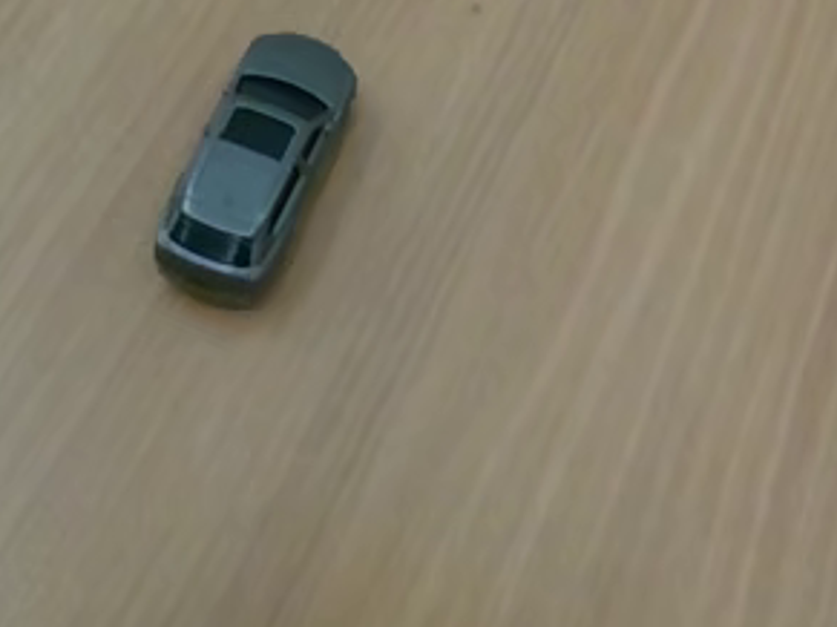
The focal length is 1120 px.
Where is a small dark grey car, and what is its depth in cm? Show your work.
Pixel: (277, 125)
Endpoints: (201, 139), (309, 193)
Apparent span = sqrt((309 - 201)^2 + (193 - 139)^2) = 121 px
Actual span ≈ 2.5 cm
Distance from the camera = focal length * actual span / apparent span = 1120 * 2.5 / 121 = 23.1 cm
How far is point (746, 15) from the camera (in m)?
0.291
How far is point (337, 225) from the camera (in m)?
0.255
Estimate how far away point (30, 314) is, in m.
0.238
